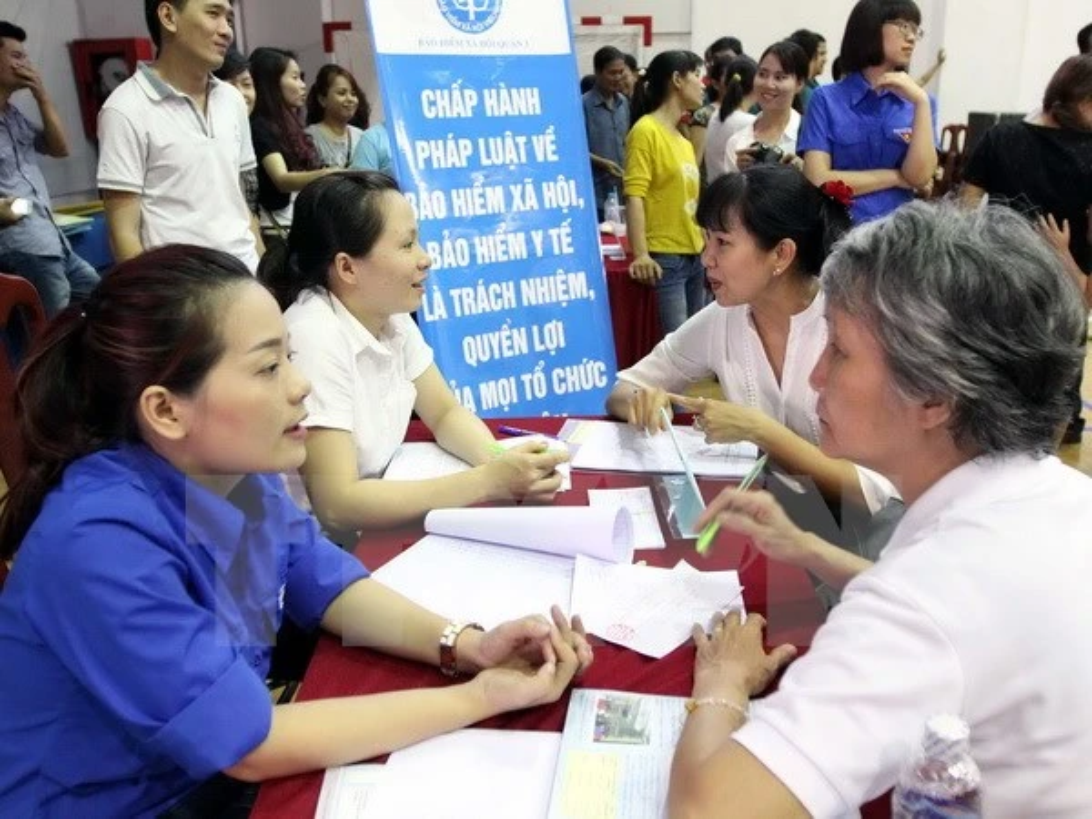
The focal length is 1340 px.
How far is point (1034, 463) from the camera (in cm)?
138.2
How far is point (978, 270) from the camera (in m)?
1.367
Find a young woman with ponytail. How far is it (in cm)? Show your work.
Location: (379, 364)
Edges: (313, 182), (430, 506)
Size in the image = √((430 - 313)² + (506 - 182)²) = 344 px
Real size ≈ 53.9 cm
Depth = focal length × real size / size in the image = 1340 × 53.9 / 344 = 210.0 cm
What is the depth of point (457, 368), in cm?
297.1
